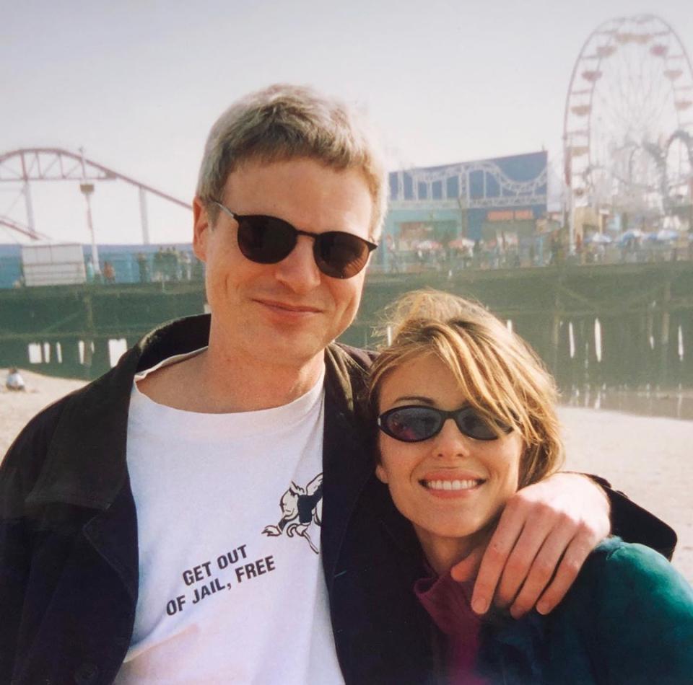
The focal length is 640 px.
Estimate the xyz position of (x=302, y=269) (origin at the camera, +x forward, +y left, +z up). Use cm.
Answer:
(172, 12, 20)

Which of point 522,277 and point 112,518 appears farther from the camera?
point 522,277

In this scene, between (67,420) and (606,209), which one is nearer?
(67,420)

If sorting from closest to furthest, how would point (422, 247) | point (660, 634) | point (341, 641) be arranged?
point (660, 634) → point (341, 641) → point (422, 247)

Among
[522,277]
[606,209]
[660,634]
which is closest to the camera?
[660,634]

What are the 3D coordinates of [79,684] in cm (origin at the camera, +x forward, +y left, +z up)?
(146, 60, -77)

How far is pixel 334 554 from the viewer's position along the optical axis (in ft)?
5.30

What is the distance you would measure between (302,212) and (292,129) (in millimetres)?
209

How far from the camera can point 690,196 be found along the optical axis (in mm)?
38156

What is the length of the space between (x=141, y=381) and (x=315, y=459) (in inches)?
23.2

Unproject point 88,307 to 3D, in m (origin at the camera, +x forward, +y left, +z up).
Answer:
(28.17, 11.30, 1.53)

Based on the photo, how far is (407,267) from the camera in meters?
29.0

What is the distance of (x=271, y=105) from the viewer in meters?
1.70

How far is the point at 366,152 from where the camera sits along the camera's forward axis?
171 cm

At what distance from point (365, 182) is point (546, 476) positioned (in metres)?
0.95

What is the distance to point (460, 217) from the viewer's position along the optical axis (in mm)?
44969

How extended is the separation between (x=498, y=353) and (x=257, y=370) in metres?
0.67

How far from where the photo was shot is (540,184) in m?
46.2

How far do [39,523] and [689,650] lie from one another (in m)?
1.46

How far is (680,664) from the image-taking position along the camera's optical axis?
1.23 meters

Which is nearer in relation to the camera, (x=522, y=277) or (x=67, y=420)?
(x=67, y=420)

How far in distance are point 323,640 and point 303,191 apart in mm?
1119

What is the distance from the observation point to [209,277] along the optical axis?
1801 millimetres
